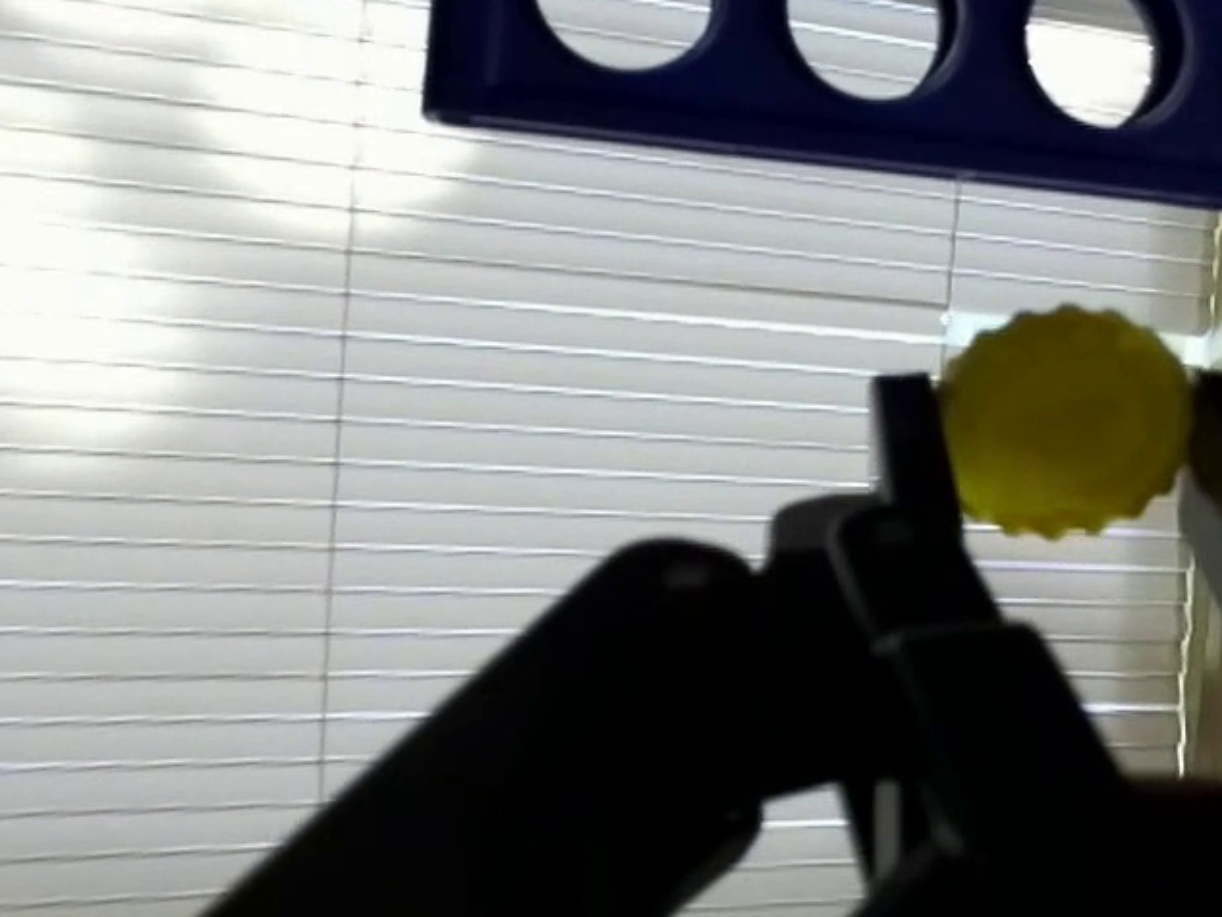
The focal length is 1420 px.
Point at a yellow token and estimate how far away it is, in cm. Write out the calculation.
Location: (1068, 389)
Opposite edges: (1052, 312), (1086, 529)
Apparent size = sqrt((1086 - 1052)**2 + (529 - 312)**2) = 220 px
Actual size ~ 2.5 cm
Depth = focal length * actual size / apparent size = 1420 * 2.5 / 220 = 16.1 cm
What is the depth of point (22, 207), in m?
0.669
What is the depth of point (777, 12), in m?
0.197
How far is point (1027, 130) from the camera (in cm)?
20.5
